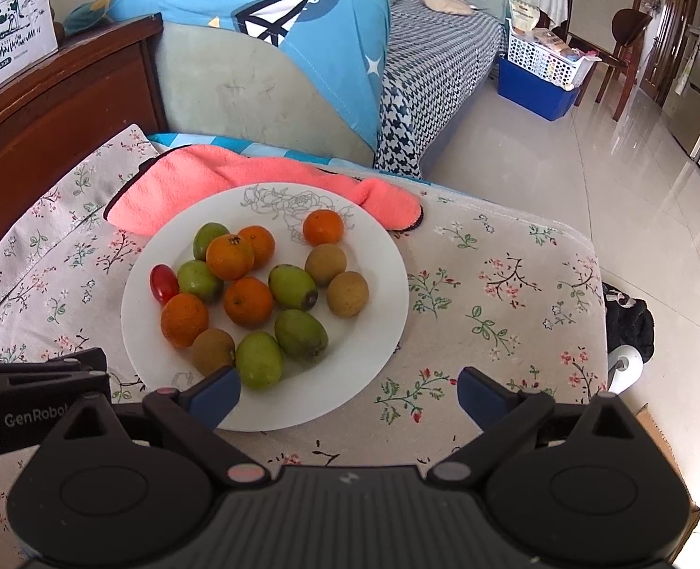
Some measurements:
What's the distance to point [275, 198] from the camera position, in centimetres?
28.6

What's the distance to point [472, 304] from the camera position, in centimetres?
25.4

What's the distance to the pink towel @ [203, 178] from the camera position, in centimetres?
29.6

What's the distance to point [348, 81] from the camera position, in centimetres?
30.7

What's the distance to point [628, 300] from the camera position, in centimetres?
57.7

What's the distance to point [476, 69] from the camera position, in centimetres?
94.2

